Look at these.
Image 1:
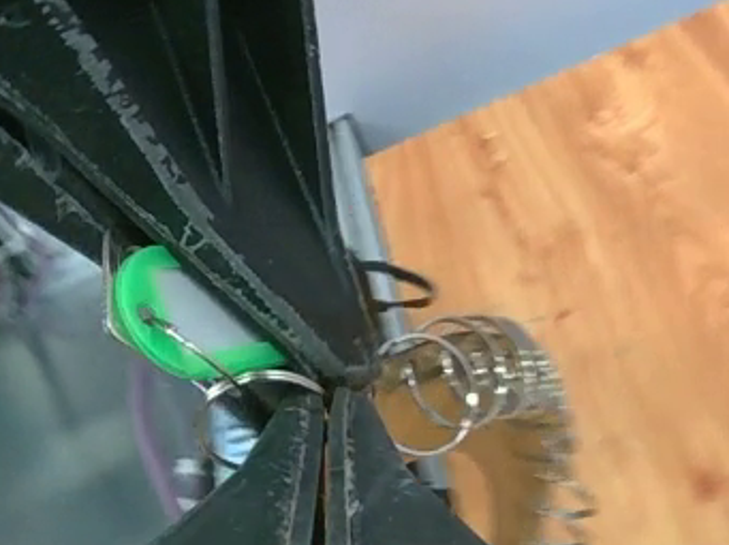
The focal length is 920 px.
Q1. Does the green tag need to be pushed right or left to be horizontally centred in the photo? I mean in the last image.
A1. Right.

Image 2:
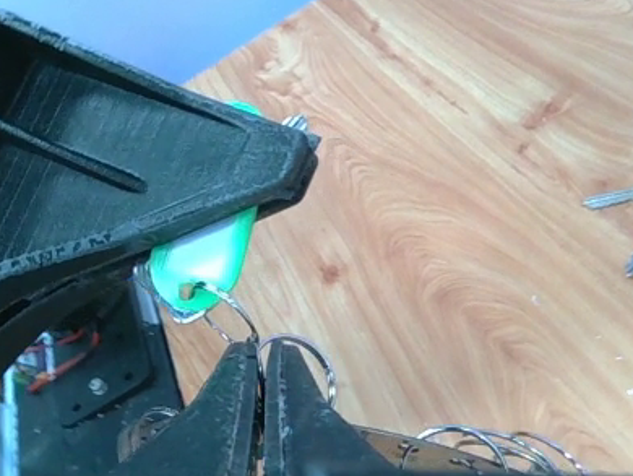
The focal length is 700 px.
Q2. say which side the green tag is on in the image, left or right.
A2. Left.

